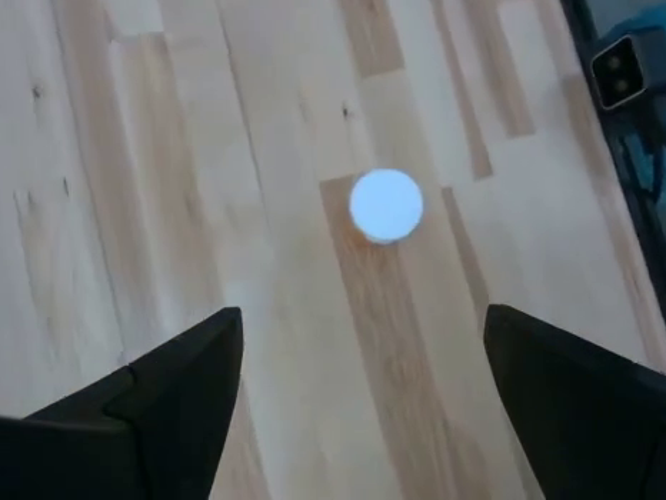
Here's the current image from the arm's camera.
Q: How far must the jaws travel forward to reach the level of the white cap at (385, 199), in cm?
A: 18.2
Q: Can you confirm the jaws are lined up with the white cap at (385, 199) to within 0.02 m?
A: nope
